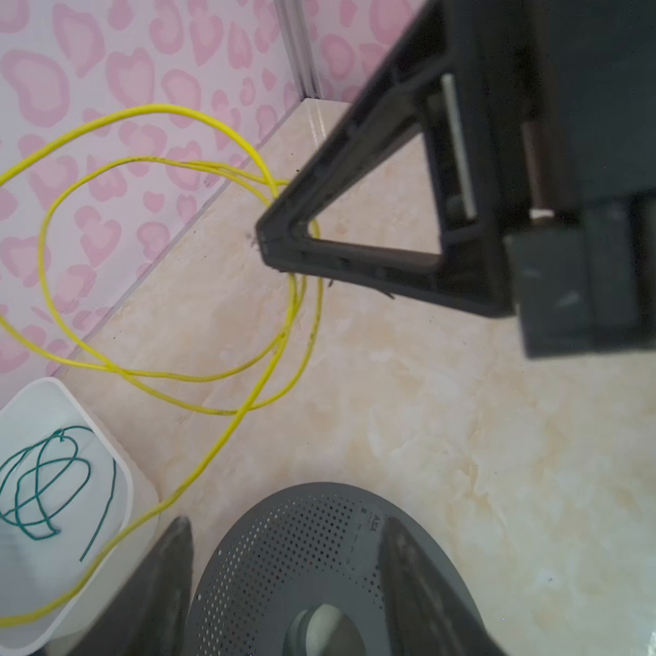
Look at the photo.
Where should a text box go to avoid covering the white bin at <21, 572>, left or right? right
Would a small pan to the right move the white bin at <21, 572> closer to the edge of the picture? yes
